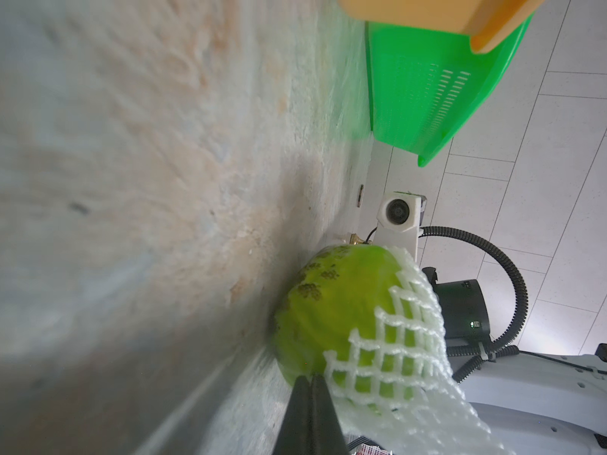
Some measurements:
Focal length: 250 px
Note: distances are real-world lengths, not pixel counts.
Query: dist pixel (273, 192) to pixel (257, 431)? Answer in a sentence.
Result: The distance separating pixel (273, 192) and pixel (257, 431) is roughly 0.114m.
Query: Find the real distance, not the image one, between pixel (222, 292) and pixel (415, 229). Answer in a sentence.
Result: The distance of pixel (222, 292) from pixel (415, 229) is about 0.238m.
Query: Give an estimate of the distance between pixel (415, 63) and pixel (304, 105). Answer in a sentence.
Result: The direct distance between pixel (415, 63) and pixel (304, 105) works out to 0.156m.
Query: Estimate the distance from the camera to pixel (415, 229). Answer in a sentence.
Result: Along the camera's viewing axis, pixel (415, 229) is 0.263m out.
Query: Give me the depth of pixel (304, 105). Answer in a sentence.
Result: The distance from the camera to pixel (304, 105) comes out to 0.103m.
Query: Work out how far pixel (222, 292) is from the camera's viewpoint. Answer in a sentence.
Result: The depth of pixel (222, 292) is 0.070m.
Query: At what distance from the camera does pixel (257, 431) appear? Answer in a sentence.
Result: The range from the camera to pixel (257, 431) is 0.125m.
